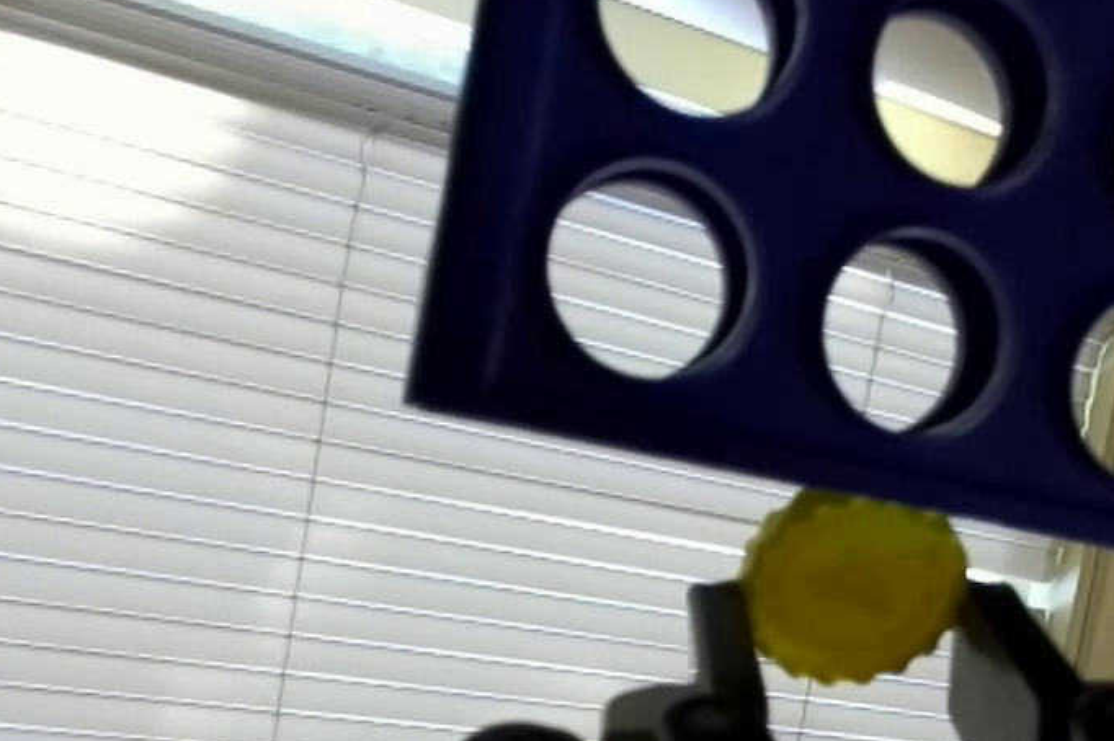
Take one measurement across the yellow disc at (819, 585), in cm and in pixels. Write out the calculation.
True size ≈ 3.0 cm
Edge pixels: (741, 570), (955, 613)
Size in the image = sqrt((955 - 741)^2 + (613 - 570)^2) = 218 px
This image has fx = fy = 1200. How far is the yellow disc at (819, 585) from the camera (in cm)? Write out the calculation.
Distance from the camera = focal length * true size / size in the image = 1200 * 3.0 / 218 = 16.5 cm
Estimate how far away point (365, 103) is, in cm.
64.2
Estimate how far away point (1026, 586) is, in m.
0.811
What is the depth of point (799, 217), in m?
0.148
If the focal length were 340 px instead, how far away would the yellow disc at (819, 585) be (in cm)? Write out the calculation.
Distance from the camera = focal length * true size / size in the image = 340 * 3.0 / 218 = 4.7 cm
